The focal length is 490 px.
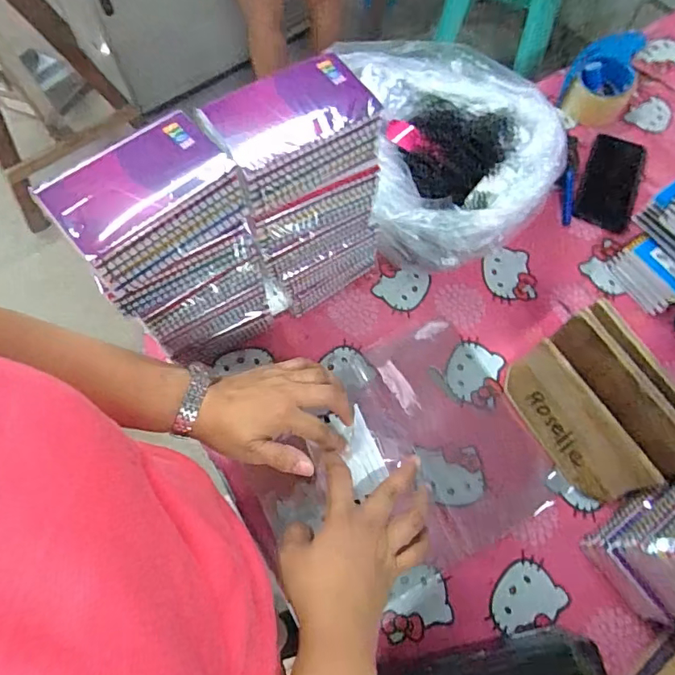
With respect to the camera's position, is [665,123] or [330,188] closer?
[330,188]

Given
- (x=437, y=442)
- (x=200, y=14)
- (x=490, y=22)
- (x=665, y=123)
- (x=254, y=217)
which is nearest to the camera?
(x=254, y=217)

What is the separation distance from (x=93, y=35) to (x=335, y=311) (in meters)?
1.437

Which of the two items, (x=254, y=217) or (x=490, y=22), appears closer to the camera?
(x=254, y=217)

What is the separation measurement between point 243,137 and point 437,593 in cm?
50.4

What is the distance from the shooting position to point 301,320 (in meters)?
0.647

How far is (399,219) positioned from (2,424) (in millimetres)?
447

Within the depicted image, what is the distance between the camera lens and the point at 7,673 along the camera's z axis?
0.154 m

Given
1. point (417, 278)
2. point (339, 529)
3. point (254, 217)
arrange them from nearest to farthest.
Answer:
point (339, 529) < point (254, 217) < point (417, 278)

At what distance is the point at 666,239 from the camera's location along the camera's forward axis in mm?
596

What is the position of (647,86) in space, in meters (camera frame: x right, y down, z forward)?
(0.497, -0.403, 0.788)

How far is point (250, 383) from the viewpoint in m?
0.431

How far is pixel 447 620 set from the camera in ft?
1.694

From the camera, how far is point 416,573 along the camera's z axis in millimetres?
535

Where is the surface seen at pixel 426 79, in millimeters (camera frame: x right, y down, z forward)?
(111, -322, 613)

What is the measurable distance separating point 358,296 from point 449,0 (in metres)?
1.492

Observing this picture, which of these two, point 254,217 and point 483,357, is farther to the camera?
point 483,357

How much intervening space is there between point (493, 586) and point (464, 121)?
0.539 m

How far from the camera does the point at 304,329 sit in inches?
25.34

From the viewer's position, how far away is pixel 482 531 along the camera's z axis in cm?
55.0

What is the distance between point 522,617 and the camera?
513 millimetres

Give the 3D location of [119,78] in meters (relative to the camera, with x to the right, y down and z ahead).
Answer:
(-0.710, -0.844, 1.600)

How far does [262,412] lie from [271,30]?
135.5cm
